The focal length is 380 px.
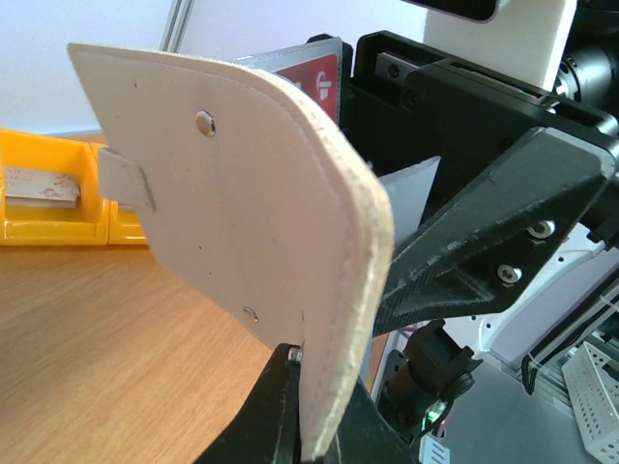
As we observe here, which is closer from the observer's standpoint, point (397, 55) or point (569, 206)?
point (569, 206)

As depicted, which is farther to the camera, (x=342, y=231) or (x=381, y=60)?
(x=381, y=60)

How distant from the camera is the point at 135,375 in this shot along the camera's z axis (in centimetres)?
40.6

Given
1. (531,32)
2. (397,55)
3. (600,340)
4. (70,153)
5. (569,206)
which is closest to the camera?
(569,206)

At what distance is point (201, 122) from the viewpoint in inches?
3.74

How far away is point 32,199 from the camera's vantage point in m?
0.516

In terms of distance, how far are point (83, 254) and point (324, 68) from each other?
48.3 cm

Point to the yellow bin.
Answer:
(47, 217)

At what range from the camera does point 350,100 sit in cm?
15.9

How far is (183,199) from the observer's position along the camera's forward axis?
0.120m

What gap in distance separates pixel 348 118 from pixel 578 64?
102 millimetres

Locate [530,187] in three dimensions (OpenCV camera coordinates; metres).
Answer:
(0.057, -0.011, 0.096)

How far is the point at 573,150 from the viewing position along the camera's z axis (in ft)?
0.325

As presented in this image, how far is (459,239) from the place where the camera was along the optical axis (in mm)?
93

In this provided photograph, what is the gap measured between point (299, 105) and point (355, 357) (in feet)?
0.152

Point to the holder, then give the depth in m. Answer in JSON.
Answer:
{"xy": [316, 80], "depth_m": 0.140}

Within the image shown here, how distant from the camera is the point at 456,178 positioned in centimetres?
13.8

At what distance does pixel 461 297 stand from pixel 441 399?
43.0 cm

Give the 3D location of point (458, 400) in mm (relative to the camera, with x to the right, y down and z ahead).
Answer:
(251, 282, 618)
